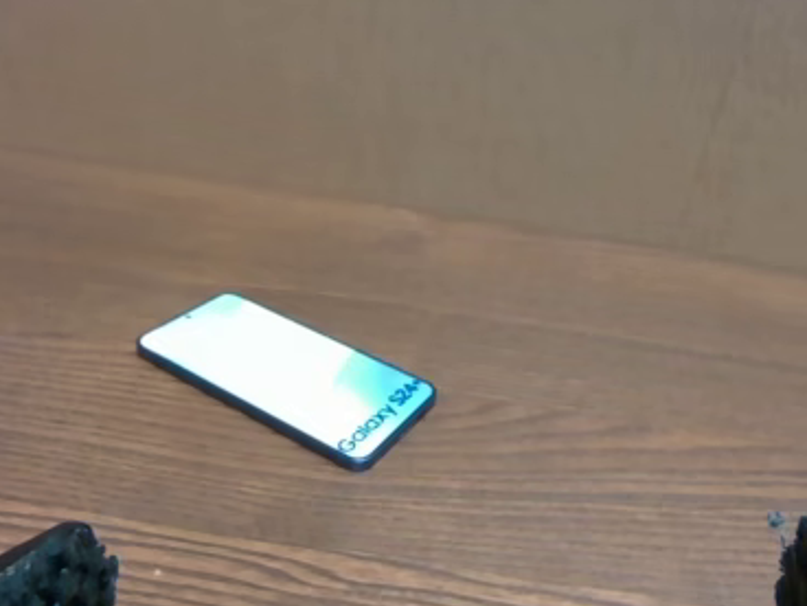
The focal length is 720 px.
Q: Is the phone seen at (308, 385) leftward or rightward of the gripper?
A) right B) left
A: B
Q: Distance the end effector must still advance to come level with the phone seen at (308, 385)?
A) 14.4 cm B) 25.7 cm
A: B
